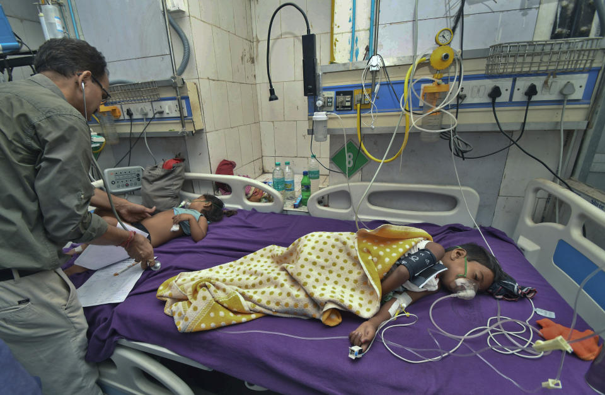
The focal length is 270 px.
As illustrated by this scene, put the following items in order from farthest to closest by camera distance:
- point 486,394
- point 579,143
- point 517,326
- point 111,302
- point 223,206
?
point 223,206 → point 579,143 → point 111,302 → point 517,326 → point 486,394

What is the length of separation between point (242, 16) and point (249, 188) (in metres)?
1.72

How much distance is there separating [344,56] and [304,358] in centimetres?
179

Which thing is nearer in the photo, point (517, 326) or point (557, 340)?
point (557, 340)

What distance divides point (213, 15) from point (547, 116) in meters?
2.46

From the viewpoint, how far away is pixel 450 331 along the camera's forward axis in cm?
108

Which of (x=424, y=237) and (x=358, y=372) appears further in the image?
(x=424, y=237)

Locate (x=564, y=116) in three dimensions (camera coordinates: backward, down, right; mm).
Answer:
(-1511, -452, 1460)

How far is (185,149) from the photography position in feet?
7.70

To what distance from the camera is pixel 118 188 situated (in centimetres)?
222

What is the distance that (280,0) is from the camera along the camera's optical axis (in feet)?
8.93

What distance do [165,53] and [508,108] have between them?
2359 mm

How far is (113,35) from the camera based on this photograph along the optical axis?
7.18 ft

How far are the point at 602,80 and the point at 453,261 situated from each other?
1.24m

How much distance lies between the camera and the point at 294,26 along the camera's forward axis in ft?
8.86

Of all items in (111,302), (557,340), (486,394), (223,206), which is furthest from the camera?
(223,206)

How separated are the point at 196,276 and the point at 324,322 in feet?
2.18

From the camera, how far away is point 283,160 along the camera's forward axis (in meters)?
3.20

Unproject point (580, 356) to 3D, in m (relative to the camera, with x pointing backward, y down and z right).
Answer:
(-0.93, 0.54, 0.95)

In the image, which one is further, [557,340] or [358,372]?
[358,372]

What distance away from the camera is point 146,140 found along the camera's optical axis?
244 centimetres

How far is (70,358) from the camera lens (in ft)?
3.73

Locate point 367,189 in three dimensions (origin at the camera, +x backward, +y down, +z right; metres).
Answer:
(-1.54, -0.04, 0.37)
